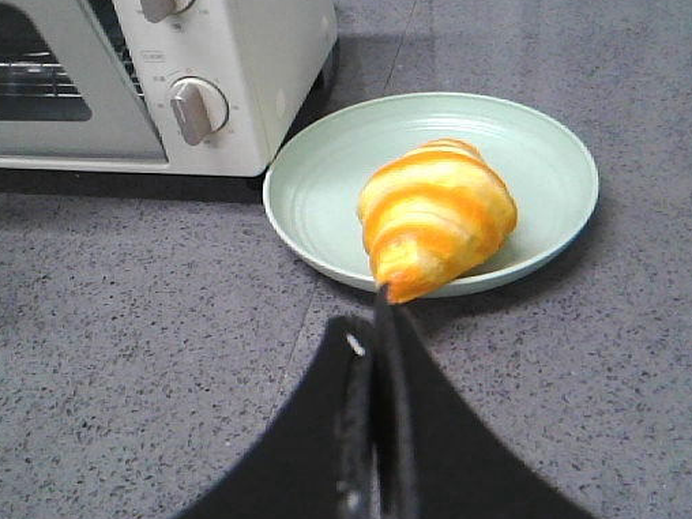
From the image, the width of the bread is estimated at 0.08 meters.
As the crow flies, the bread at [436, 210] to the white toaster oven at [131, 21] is 0.19 meters.
